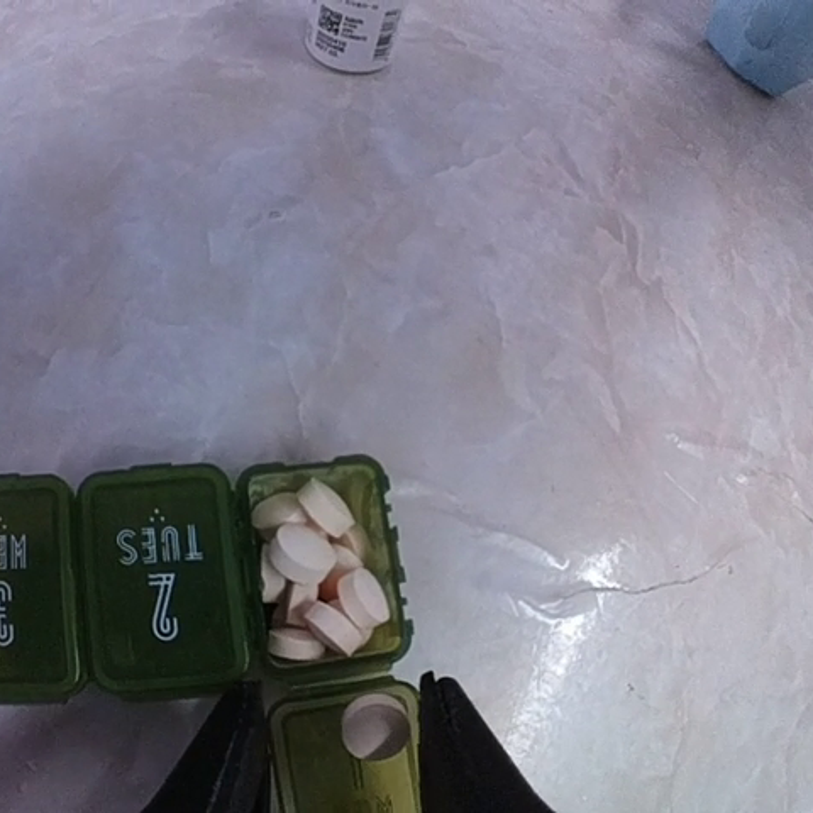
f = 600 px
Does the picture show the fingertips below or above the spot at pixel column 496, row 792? Above.
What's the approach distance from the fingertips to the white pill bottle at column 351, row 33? 144 mm.
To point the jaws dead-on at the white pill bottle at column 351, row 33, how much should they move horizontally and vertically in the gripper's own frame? Right 5 mm; up 122 mm.
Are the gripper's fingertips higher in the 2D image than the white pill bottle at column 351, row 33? No.
